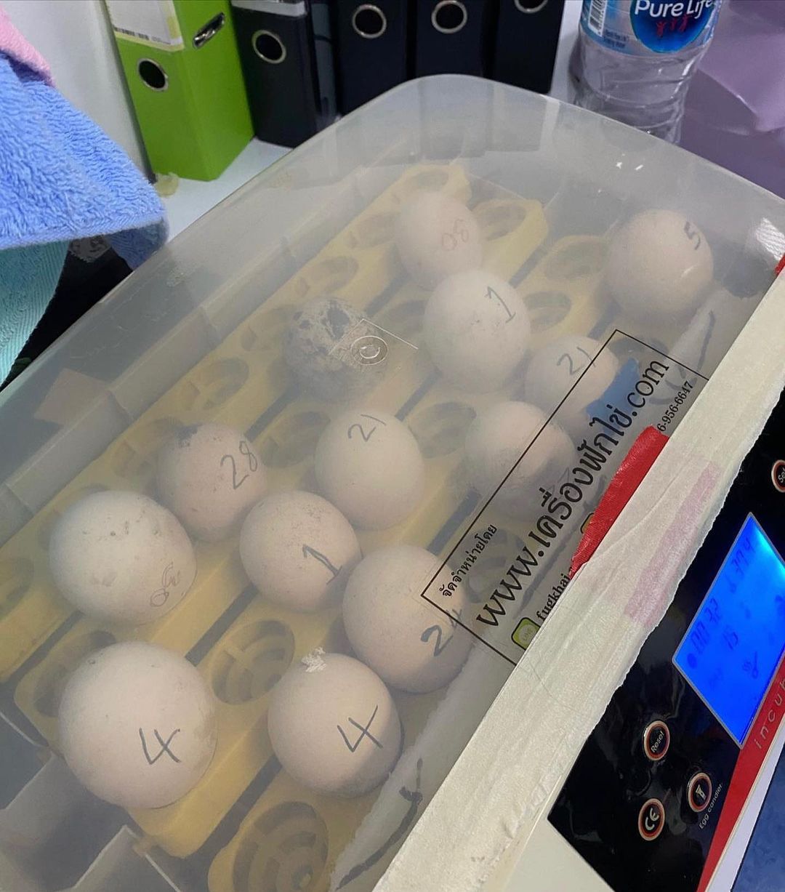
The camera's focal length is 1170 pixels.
(1) The white egg at (137,725): how wide?
A) 3.2 cm
B) 4.8 cm
C) 7.4 cm
Solution: B
(2) What distance is the white egg at (137,725) from the camera at?
A) 84.6 cm
B) 35.3 cm
C) 54.6 cm
Solution: B
(3) For my lab report, what is the width of the speckled brown egg at (334,350)?
A) 3.9 cm
B) 2.4 cm
Solution: A
(4) Please determine how far apart the white egg at (137,725) and the egg numbered 2 at (408,618) are.
A) 8.9 cm
B) 5.4 cm
C) 24.4 cm
D) 14.7 cm
Solution: A
(5) Would the egg numbered 2 at (408,618) make it through a 5 cm-wide passage?
A) No
B) Yes
Solution: B
